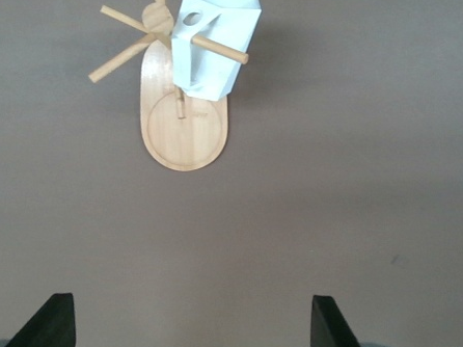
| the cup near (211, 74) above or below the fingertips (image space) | above |
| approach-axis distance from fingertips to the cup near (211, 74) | 26.8 cm |
